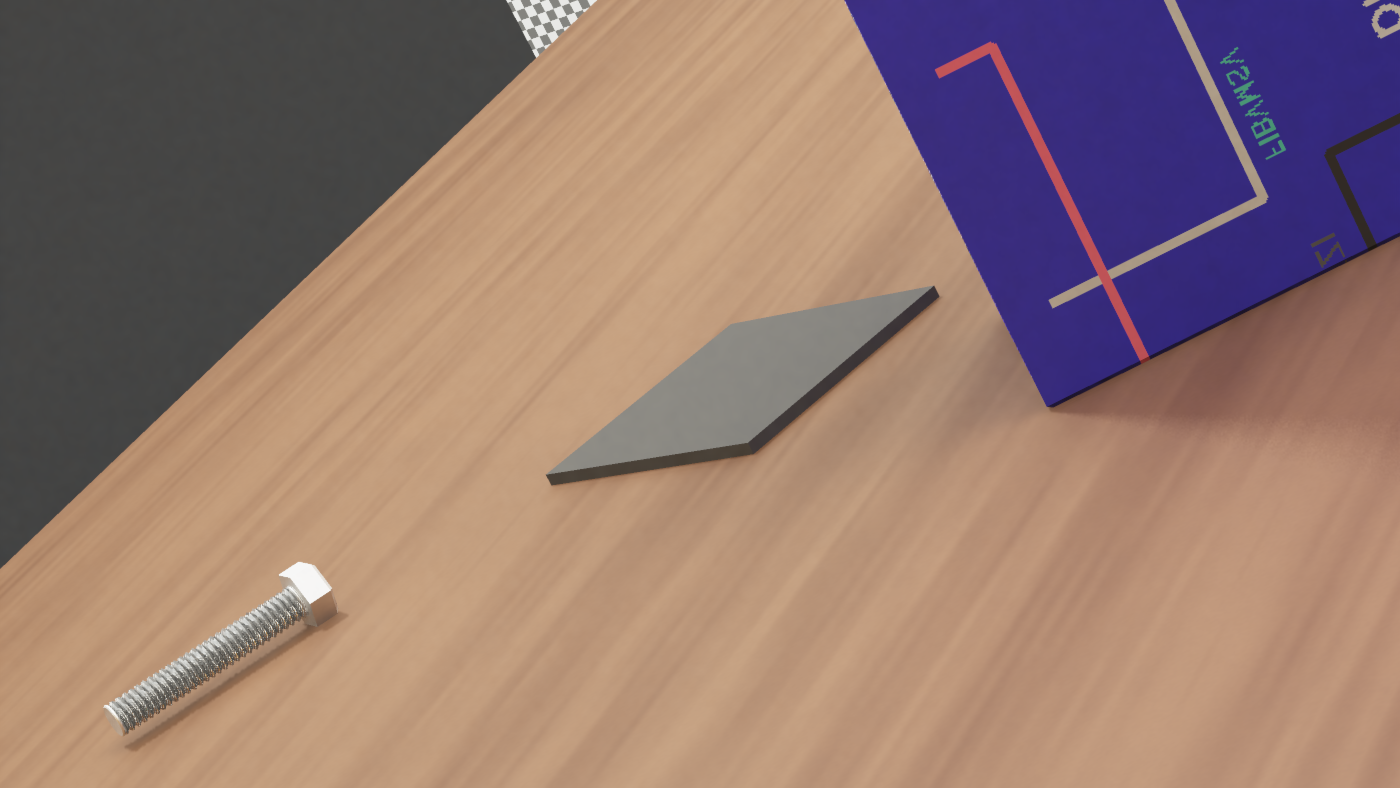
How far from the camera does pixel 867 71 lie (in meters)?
0.881

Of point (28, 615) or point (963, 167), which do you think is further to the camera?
point (28, 615)

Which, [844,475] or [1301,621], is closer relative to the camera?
[1301,621]

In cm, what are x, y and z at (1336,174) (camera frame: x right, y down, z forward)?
(9.1, -3.1, 62.4)

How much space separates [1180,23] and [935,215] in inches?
5.68

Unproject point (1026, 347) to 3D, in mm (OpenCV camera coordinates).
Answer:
(47, -7, 628)

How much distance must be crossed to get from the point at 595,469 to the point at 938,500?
10.3 centimetres

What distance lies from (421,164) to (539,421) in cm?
64.3

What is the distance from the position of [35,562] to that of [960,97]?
28.3 centimetres

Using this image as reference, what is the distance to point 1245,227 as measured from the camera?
2.051ft

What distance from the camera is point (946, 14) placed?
614mm

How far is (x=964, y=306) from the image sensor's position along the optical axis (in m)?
0.699

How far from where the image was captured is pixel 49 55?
1249 millimetres

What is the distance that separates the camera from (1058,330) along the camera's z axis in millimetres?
628

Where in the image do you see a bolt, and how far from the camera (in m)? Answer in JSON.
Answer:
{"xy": [227, 646], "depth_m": 0.701}

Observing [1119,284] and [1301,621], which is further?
[1119,284]

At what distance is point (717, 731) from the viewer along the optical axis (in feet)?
1.888

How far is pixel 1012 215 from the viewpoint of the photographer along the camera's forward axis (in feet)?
2.043
